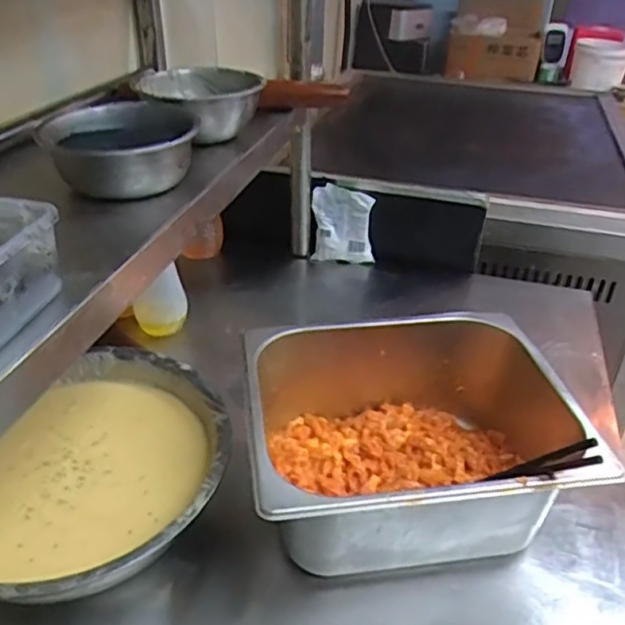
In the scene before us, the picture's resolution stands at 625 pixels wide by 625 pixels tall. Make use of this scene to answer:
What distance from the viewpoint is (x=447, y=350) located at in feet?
2.43

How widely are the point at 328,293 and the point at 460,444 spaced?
51.1cm

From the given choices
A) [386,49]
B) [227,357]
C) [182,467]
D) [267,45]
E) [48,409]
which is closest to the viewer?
[182,467]

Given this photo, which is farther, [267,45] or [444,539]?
[267,45]

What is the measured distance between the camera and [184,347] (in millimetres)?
950

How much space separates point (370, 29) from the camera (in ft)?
8.44

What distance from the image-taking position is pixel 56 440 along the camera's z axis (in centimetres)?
67.2

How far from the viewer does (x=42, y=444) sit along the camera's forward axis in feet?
2.19

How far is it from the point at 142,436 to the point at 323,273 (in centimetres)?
56.5

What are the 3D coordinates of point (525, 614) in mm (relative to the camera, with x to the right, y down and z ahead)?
(219, 311, 635)

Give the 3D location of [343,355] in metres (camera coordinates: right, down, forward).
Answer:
(0.037, 0.051, 0.740)

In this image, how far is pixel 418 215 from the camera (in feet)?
3.64

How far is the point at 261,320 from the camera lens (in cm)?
106.2

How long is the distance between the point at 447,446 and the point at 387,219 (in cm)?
54.0

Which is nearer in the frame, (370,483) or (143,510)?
(143,510)

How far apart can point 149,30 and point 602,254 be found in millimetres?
881

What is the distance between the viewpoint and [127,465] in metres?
0.65

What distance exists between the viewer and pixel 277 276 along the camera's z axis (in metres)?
1.15

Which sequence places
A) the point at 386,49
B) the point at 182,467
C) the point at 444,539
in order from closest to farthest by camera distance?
1. the point at 444,539
2. the point at 182,467
3. the point at 386,49

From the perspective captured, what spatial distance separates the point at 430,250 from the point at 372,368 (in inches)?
17.94

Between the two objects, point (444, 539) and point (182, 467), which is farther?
point (182, 467)

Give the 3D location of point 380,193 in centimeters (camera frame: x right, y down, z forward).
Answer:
(12.2, -21.2, 110.3)

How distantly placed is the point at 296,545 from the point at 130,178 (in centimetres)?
39.4
